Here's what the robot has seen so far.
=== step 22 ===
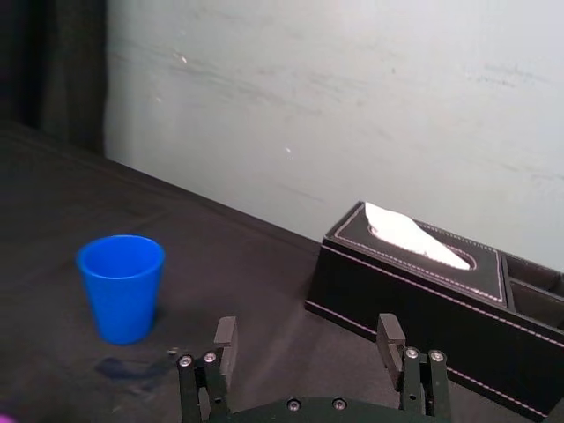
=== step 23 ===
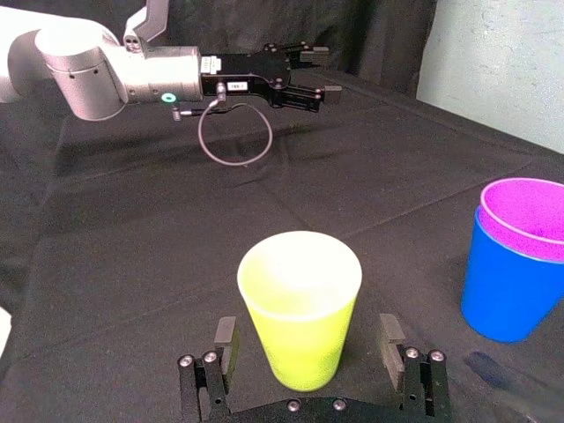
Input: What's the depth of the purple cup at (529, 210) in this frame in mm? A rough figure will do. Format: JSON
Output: {"value_mm": 223}
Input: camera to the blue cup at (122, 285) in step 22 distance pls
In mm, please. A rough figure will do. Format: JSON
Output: {"value_mm": 263}
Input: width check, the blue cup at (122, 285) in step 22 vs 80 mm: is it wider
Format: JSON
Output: {"value": false}
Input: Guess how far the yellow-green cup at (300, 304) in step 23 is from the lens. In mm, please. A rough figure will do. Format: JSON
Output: {"value_mm": 211}
